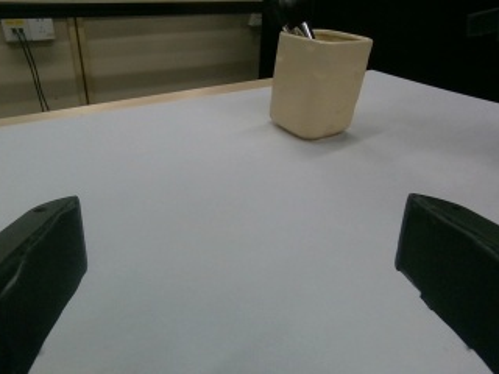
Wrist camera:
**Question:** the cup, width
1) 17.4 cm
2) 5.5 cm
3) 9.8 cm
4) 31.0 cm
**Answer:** 3)

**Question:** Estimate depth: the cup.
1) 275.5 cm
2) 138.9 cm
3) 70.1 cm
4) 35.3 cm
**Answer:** 4)

